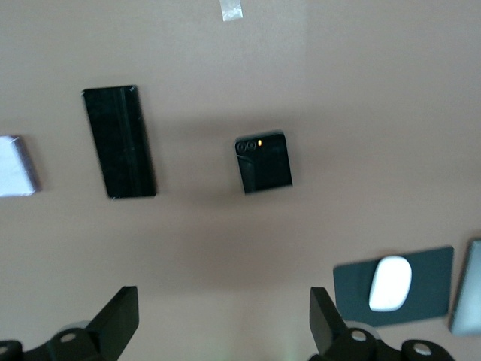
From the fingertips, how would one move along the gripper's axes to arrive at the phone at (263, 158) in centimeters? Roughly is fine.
4 centimetres to the right, 8 centimetres up, 26 centimetres forward
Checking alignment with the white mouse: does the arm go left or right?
right
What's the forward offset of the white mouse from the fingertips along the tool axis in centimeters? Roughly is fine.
31 centimetres
